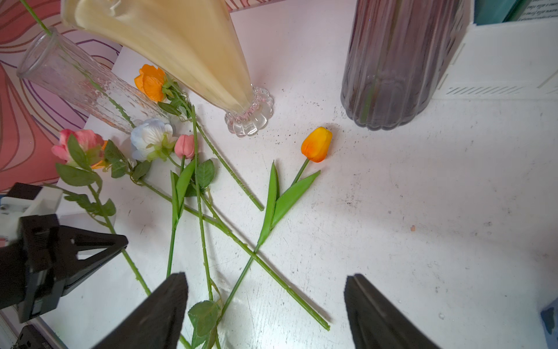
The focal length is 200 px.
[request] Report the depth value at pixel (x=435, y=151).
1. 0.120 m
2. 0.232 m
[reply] 2
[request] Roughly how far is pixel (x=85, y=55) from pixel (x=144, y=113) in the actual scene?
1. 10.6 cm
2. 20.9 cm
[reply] 1
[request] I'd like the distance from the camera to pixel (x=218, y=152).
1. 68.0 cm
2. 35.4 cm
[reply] 2
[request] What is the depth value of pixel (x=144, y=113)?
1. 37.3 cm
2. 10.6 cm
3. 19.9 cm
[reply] 1
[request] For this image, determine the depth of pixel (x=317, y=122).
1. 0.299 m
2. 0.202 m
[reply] 1
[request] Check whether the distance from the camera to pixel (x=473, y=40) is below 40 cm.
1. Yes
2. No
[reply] 1
